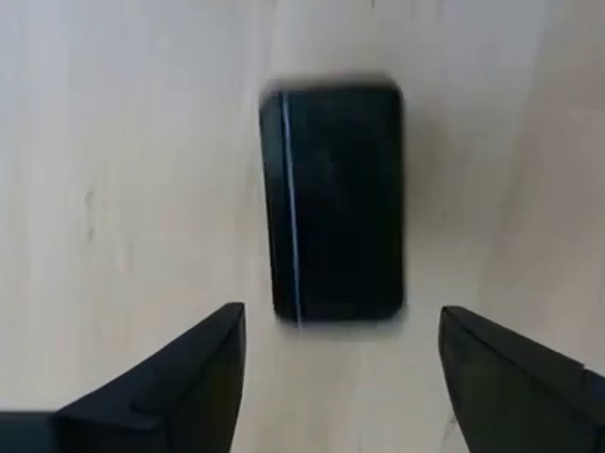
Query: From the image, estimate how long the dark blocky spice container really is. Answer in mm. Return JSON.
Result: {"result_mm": 53}
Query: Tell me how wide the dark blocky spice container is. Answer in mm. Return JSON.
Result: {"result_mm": 30}
